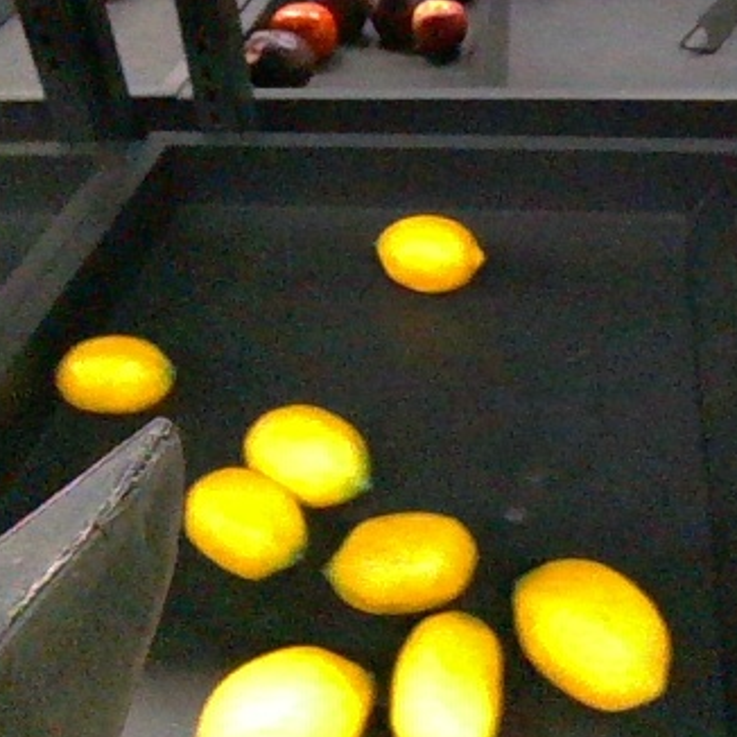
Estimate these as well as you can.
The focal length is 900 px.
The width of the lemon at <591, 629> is 3.5 inches.
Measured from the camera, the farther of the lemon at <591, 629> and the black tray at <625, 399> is the black tray.
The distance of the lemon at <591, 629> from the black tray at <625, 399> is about 9.4 inches.
